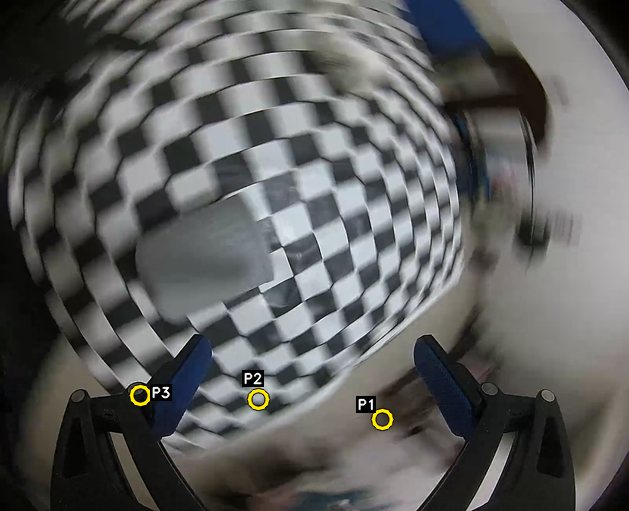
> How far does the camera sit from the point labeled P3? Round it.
6cm
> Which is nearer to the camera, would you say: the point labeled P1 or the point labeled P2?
The point labeled P2
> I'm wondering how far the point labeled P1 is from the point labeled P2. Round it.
225cm
